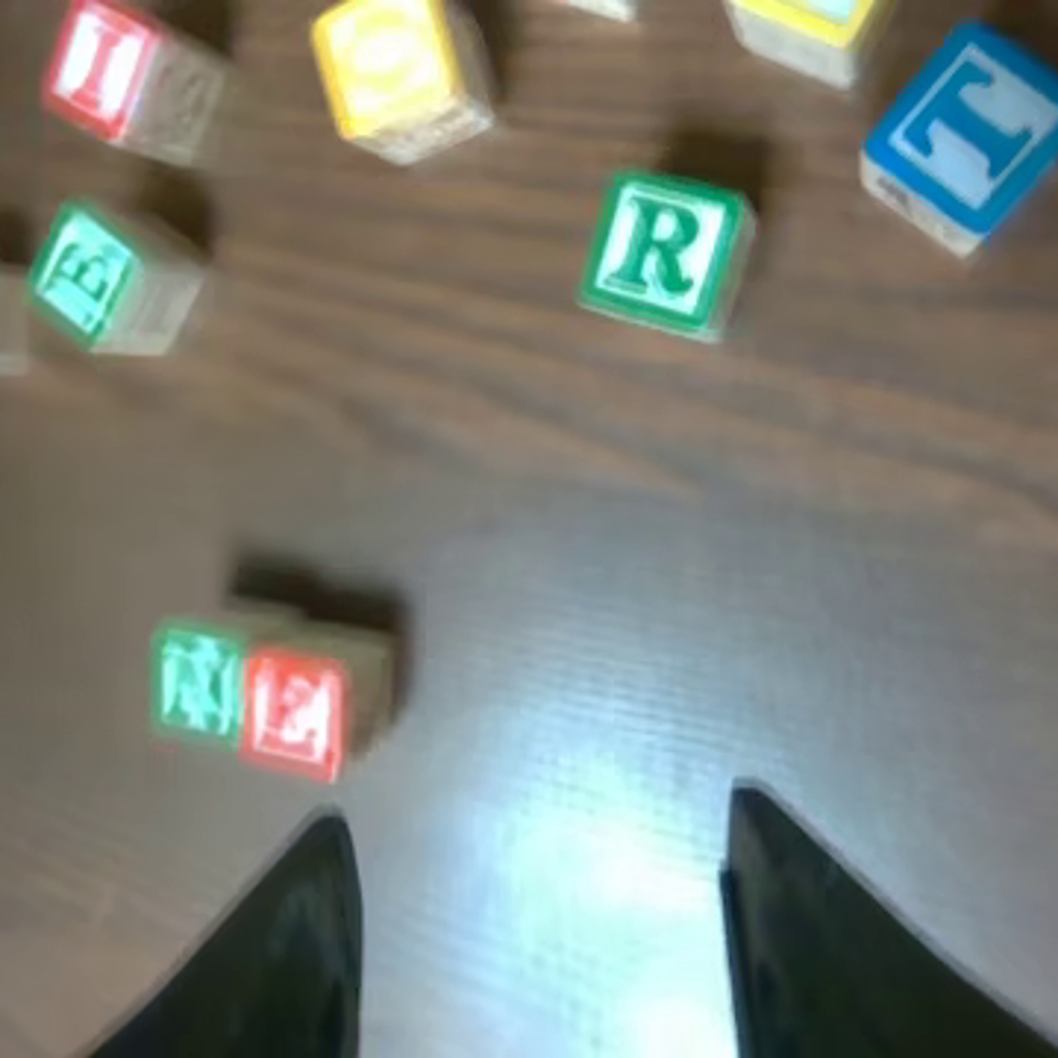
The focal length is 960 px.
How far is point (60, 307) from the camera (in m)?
0.263
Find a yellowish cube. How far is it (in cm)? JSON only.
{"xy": [398, 48], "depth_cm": 21.9}
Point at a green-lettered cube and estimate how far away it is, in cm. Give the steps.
Location: (674, 236)
Edge pixels: (648, 323), (689, 179)
Size in pixels = sqrt((689 - 648)**2 + (323 - 179)**2) = 150 px
Actual size ~ 3.1 cm
Depth = focal length * actual size / size in pixels = 960 * 3.1 / 150 = 19.8 cm
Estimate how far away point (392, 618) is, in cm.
27.4
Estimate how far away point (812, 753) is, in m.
0.238
